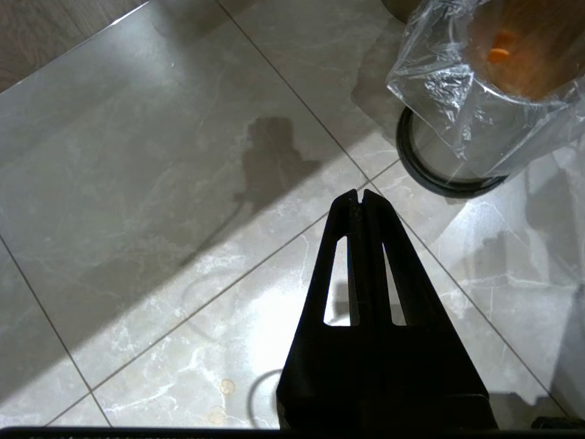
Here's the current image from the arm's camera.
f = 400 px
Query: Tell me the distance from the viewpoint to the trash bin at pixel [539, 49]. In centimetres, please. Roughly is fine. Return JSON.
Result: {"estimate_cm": 58}
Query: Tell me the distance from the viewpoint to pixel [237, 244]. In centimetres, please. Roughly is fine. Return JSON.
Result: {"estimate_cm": 76}
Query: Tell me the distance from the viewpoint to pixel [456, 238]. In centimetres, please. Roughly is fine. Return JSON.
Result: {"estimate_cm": 73}
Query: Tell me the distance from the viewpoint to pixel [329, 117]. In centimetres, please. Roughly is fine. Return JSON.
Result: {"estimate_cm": 82}
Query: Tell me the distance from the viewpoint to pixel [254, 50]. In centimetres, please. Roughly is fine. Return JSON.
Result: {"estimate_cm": 88}
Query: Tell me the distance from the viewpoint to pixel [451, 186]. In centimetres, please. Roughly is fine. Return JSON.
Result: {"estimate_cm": 74}
